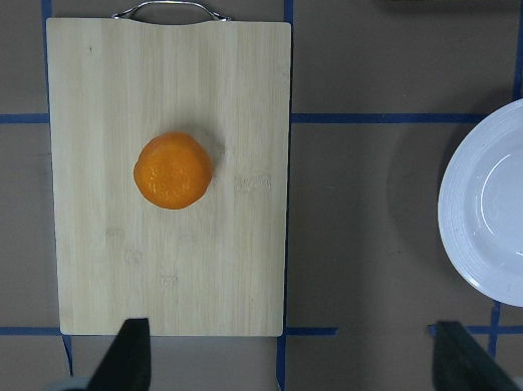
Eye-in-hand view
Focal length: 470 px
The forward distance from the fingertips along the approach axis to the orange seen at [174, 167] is 26.4 centimetres.
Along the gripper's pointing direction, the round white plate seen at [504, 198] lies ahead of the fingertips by 34.2 centimetres.
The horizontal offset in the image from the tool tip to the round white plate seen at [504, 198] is 25.6 centimetres right.
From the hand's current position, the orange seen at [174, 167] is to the left.
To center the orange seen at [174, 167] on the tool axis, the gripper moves 8.4 centimetres left and 3.0 centimetres up.
